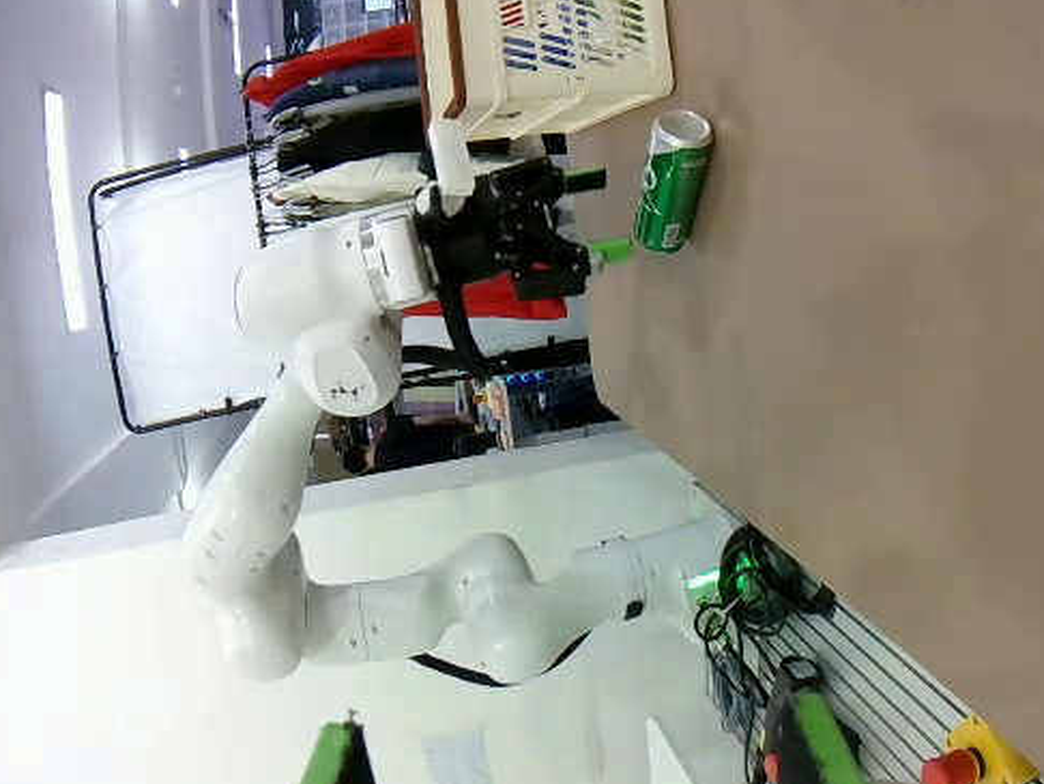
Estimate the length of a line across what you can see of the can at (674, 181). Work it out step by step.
Actual size ≈ 5.3 cm
Endpoints: (643, 175), (702, 187)
Apparent size = √((702 - 643)² + (187 - 175)²) = 60 px
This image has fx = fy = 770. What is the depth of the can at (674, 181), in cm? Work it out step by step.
Depth = focal length × actual size / apparent size = 770 × 5.3 / 60 = 68.0 cm
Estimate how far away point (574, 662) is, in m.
2.40
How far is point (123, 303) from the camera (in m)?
2.41
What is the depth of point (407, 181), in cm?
182.4
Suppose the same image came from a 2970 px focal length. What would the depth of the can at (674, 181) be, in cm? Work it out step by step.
Depth = focal length × actual size / apparent size = 2970 × 5.3 / 60 = 262.4 cm
